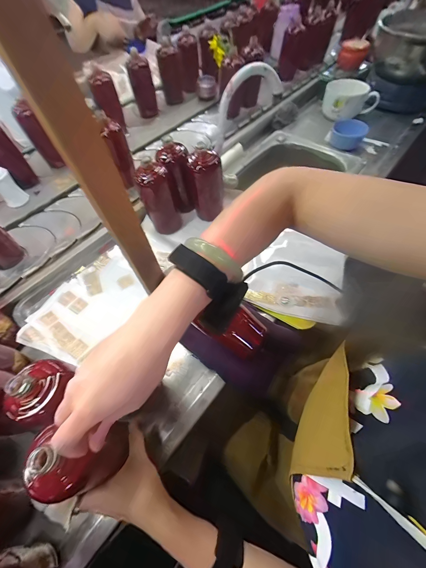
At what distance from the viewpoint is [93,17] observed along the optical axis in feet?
3.490

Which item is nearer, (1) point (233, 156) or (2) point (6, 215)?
(2) point (6, 215)

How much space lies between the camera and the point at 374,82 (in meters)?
0.964

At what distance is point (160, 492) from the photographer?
0.314 metres

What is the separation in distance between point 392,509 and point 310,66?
1649 mm

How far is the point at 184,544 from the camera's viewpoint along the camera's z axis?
0.285 meters

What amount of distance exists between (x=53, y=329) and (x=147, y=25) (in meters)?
1.611

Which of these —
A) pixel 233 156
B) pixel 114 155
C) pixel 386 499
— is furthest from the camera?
pixel 233 156

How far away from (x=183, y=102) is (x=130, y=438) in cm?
118.2

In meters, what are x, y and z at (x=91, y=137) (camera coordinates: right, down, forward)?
(-0.118, -0.143, 0.229)

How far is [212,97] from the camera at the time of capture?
94.1 centimetres

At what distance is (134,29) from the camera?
128.6cm

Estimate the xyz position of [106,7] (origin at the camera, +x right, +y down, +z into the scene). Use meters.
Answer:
(-0.573, -1.492, 1.274)

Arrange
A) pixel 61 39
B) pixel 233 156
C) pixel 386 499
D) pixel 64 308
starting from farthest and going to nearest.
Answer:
1. pixel 61 39
2. pixel 233 156
3. pixel 64 308
4. pixel 386 499

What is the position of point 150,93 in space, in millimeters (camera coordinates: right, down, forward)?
(-232, -706, 872)

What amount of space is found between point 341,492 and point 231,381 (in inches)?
8.77

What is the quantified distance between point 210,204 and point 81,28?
4.251 feet

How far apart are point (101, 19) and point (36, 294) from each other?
1.314 metres

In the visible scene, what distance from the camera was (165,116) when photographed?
102.0 cm

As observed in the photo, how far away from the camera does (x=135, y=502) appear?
295mm

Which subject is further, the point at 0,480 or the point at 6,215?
the point at 6,215

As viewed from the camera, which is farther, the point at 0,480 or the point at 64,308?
the point at 64,308

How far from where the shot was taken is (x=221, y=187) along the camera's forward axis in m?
0.612
